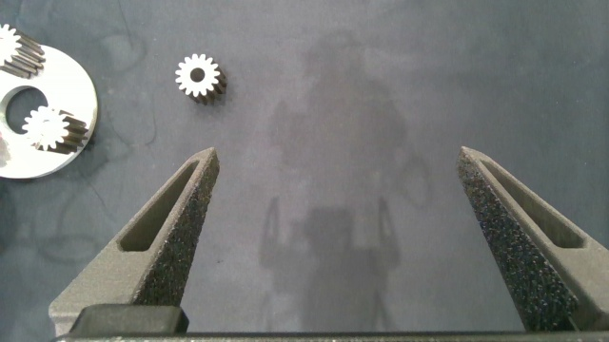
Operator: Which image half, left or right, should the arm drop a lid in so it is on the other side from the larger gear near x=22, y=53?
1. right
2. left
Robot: 1. right
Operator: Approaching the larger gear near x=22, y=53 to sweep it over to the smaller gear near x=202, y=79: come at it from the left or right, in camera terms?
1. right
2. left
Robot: 2. left
